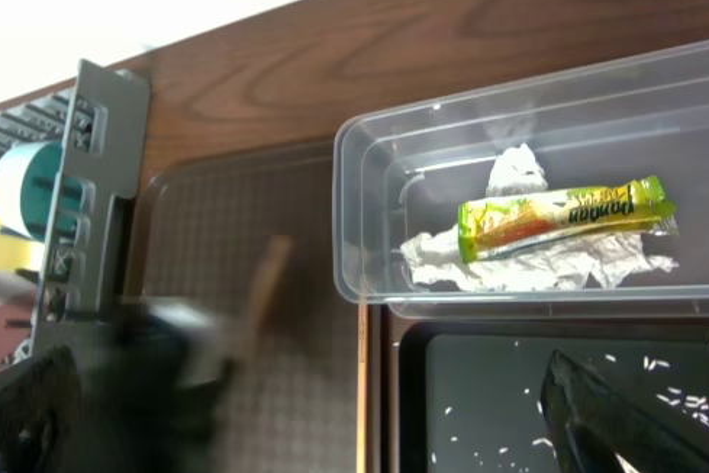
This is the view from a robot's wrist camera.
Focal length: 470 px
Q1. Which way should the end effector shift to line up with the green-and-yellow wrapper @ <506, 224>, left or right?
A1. right

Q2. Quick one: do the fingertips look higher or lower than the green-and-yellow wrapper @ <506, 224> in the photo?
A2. lower

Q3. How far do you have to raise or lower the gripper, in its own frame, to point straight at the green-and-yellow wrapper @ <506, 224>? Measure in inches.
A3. 2.8 inches down

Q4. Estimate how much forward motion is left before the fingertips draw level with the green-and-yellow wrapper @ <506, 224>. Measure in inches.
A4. approx. 9.0 inches

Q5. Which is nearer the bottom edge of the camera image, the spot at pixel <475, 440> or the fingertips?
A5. the spot at pixel <475, 440>

